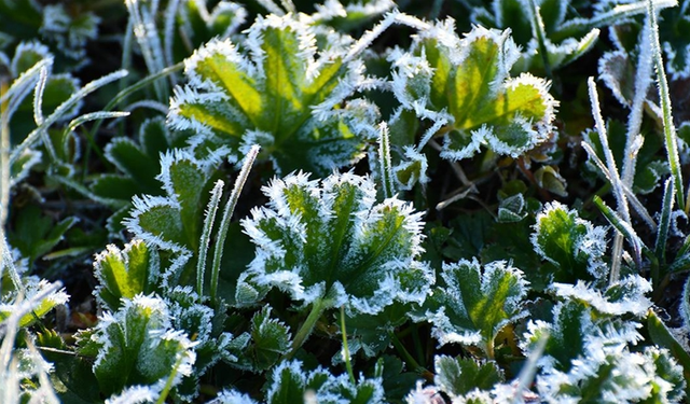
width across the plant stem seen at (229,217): 2 mm
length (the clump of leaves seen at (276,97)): 52 mm
